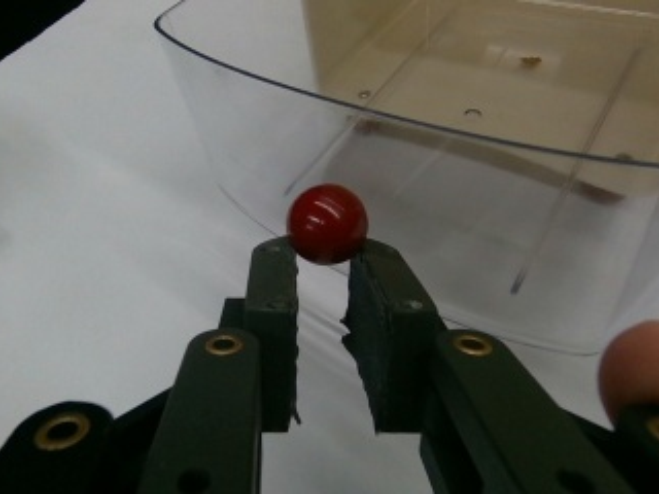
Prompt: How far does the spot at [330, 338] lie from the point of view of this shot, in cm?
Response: 14.9

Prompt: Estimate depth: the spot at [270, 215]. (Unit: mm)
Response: 181

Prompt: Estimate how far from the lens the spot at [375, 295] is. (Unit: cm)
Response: 8.3

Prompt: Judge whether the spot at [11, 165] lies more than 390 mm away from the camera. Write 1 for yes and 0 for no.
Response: 0

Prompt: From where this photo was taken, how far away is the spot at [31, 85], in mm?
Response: 265

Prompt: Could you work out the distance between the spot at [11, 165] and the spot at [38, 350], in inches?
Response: 4.7

